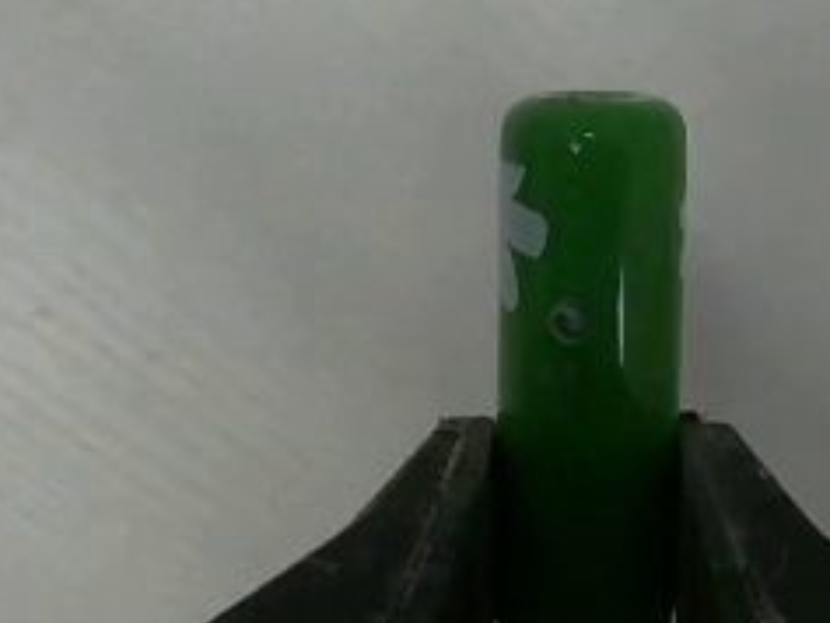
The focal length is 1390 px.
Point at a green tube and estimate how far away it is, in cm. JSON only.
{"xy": [590, 159], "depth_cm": 12.8}
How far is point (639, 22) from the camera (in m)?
0.21
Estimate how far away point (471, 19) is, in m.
0.20
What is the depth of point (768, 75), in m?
0.21
